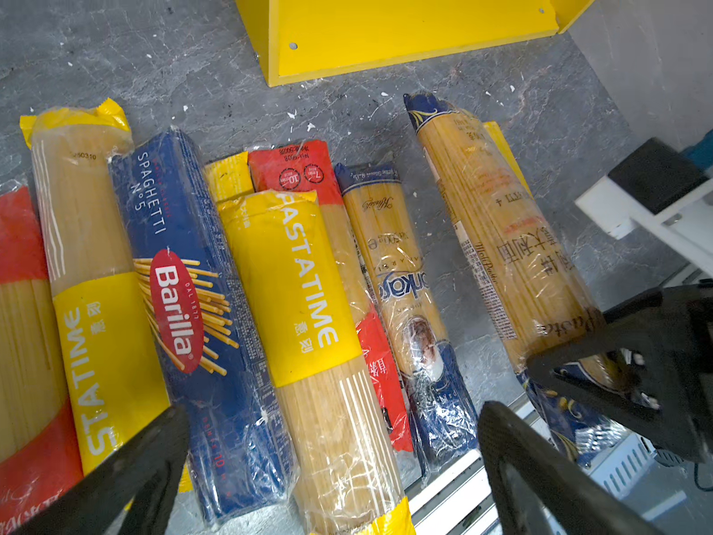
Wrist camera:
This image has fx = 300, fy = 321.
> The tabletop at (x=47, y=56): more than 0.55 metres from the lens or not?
no
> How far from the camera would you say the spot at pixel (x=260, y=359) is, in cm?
21.2 centimetres
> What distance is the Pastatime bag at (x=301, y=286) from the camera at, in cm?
23.7 centimetres
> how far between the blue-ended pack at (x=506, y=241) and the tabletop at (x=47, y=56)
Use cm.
45.8 centimetres
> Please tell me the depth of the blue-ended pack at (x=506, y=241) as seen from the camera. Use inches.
9.2 inches
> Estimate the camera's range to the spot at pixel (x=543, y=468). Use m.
0.073 metres
